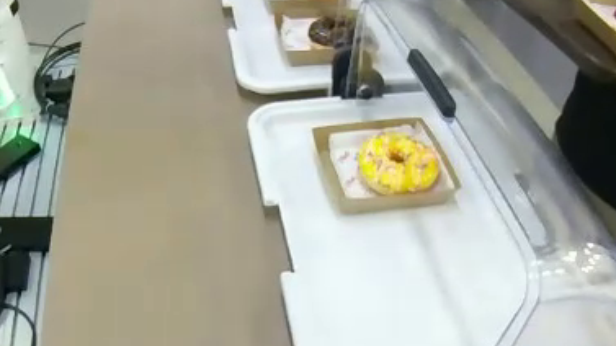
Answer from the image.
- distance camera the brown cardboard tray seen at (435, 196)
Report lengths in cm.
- 63.1 cm
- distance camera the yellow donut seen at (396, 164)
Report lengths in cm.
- 65.1 cm
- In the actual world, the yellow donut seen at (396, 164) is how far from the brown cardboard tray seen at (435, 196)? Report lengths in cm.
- 5.8 cm
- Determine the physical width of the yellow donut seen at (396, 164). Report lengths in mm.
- 93 mm
